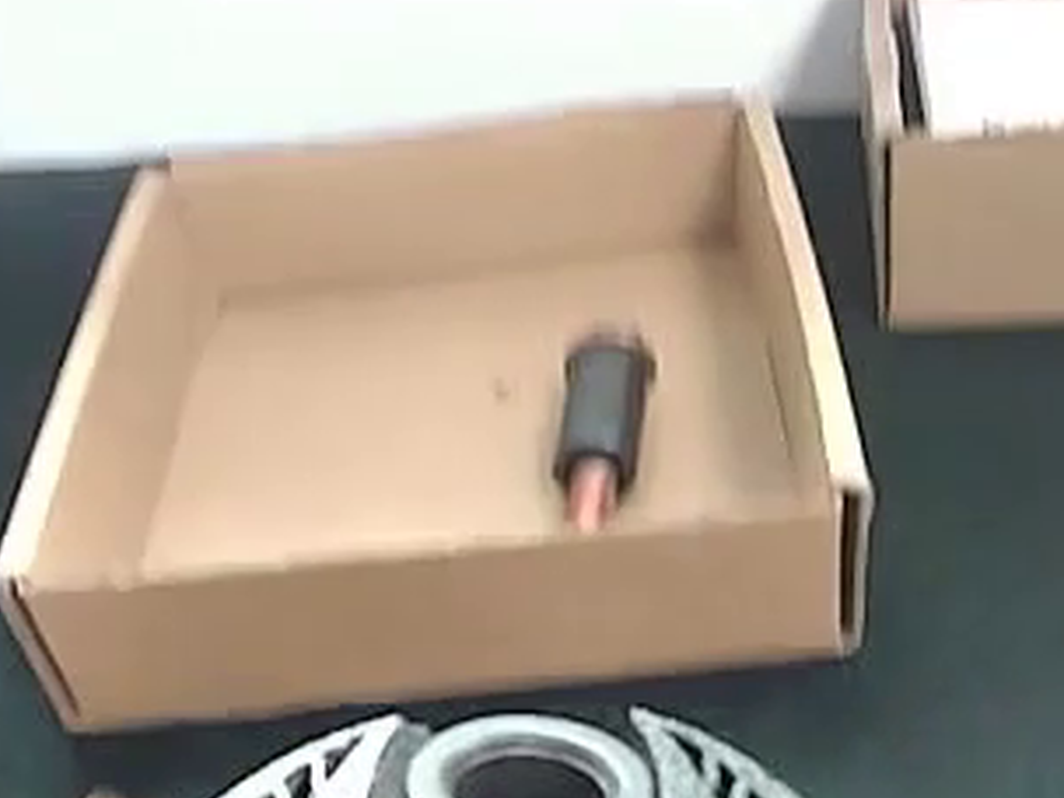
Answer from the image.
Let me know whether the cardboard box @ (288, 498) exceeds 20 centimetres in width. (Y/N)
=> N.
